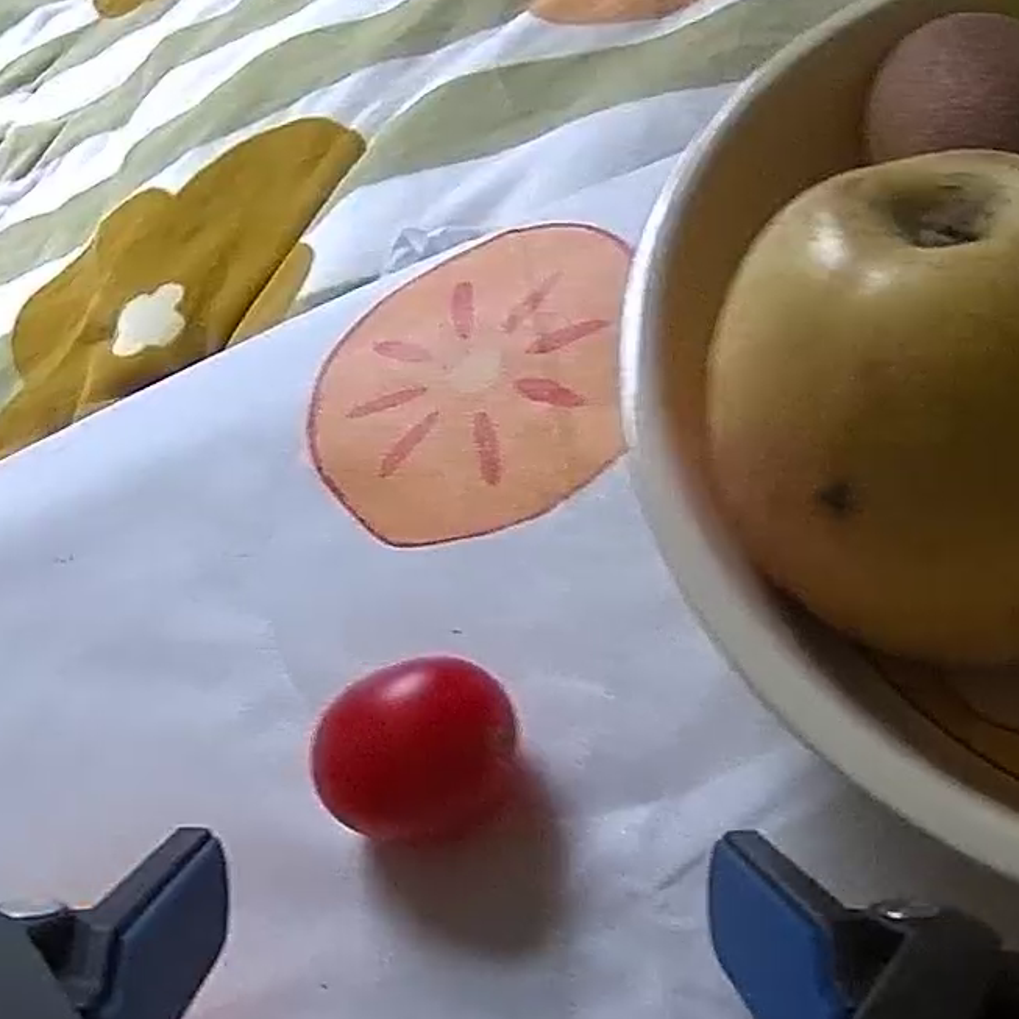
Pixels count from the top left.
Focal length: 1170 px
Grasp planning: width of the small red tomato at (x=412, y=748), in inches? Answer in JSON.
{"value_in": 1.4}
Distance of the small red tomato at (x=412, y=748) from the lens, in inches? Answer in JSON.
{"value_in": 7.2}
